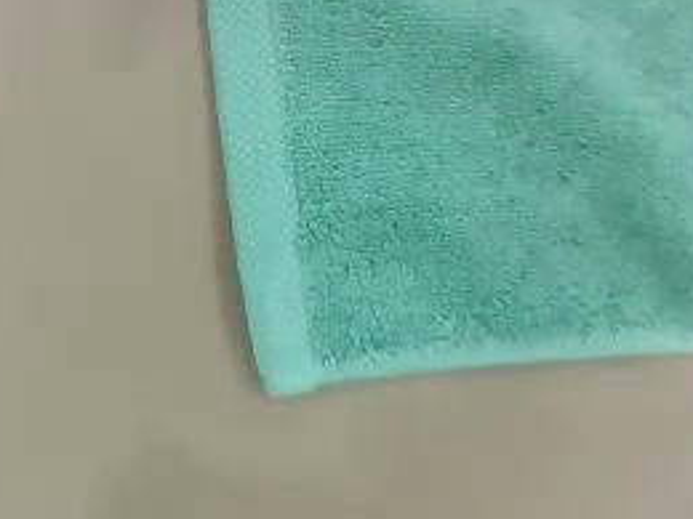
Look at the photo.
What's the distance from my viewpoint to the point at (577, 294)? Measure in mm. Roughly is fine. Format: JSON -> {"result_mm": 286}
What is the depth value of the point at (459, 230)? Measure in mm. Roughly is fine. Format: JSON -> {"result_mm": 274}
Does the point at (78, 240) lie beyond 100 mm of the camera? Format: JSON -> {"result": true}
